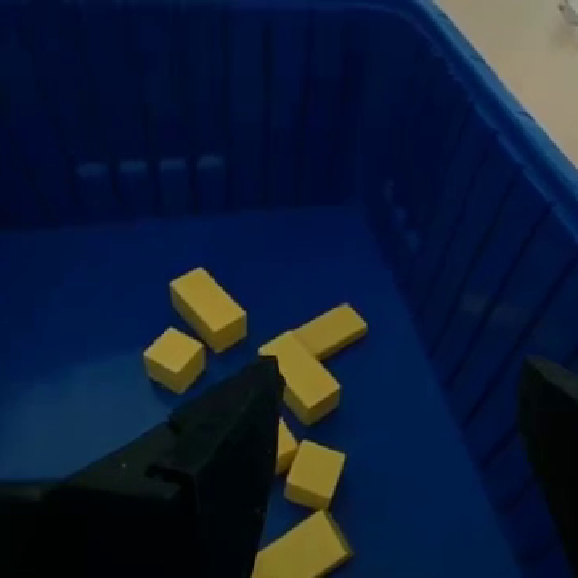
Dragging a cursor across the photo from the right edge to the left edge, which would it pass first, the yellow cube @ (313, 387) or the yellow block @ (206, 305)?

The yellow cube.

If the yellow block @ (206, 305) tows the yellow cube @ (313, 387) behind it, which way is the pair heading in the image, left or right?

Left.

With the gripper at the image centre, which of its sides is less likely to bump the blue bin @ (92, 146), right or left?

Right.

If you stood beside the camera facing the same way as the lens, which side is the blue bin @ (92, 146) on, left or right?

Left.

